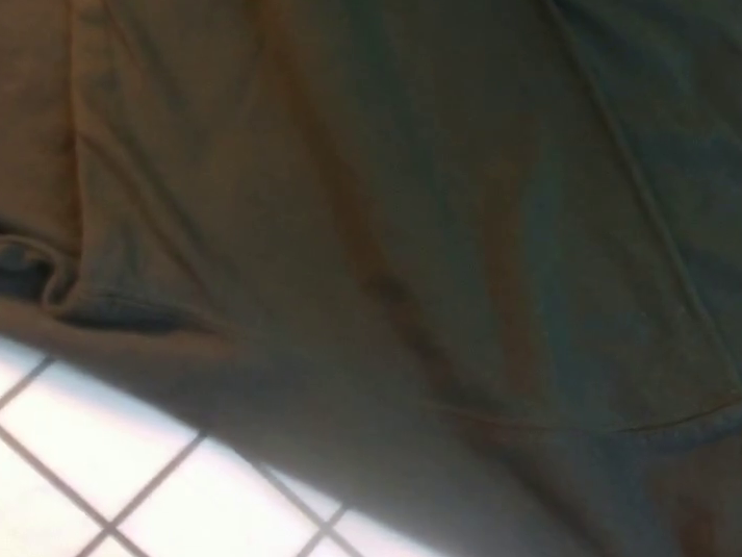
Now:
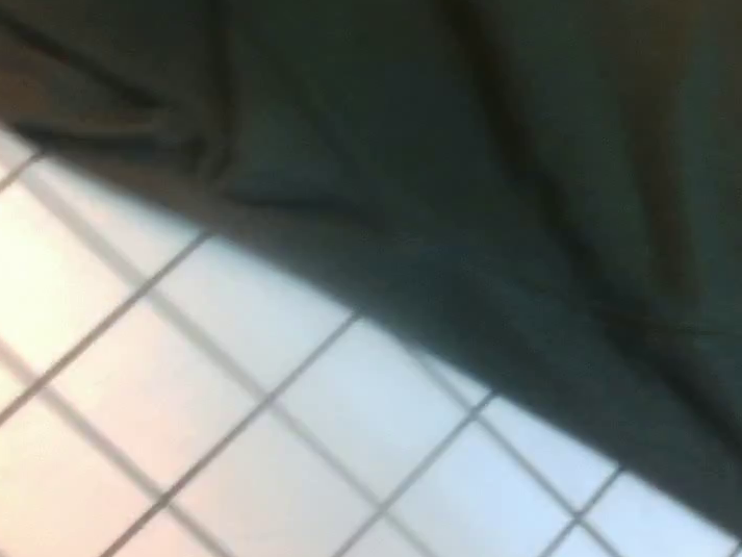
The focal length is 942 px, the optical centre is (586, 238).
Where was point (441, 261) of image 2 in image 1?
[291, 375]
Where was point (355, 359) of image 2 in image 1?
[202, 479]
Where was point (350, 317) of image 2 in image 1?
[196, 435]
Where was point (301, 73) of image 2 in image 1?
[148, 197]
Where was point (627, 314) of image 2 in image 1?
[479, 417]
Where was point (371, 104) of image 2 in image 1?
[219, 224]
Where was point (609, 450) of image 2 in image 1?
[465, 556]
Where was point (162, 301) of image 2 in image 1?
[2, 430]
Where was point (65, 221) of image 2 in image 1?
out of view
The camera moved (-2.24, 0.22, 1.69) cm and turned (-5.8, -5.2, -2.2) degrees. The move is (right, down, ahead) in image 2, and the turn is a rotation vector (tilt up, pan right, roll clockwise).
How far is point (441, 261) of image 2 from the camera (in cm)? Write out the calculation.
Same point in image 1: (291, 375)
Lens distortion: small
Without the rotation = (291, 375) rotated by (5.8, 5.2, 2.2) degrees = (382, 267)
Parallax in x = 382 - 441 = -59 px
Pixels from centre = 382 - 586 = -204 px
Depth = (focal length * move right - pixels from centre * move ahead) / parallax = (942 * (-2.24) - (-204) * 1.69) / (-59) = (-2110.08 - (-344.76)) / (-59) = -1765.32 / (-59) = 29.9 cm
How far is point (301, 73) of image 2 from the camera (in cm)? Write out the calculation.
Same point in image 1: (148, 197)
Lens distortion: small
Without the rotation = (148, 197) rotated by (5.8, 5.2, 2.2) degrees = (248, 89)
Parallax in x = 248 - 301 = -53 px
Pixels from centre = 248 - 586 = -338 px
Depth = (focal length * move right - pixels from centre * move ahead) / parallax = (942 * (-2.24) - (-338) * 1.69) / (-53) = (-2110.08 - (-571.22)) / (-53) = -1538.86 / (-53) = 29.0 cm
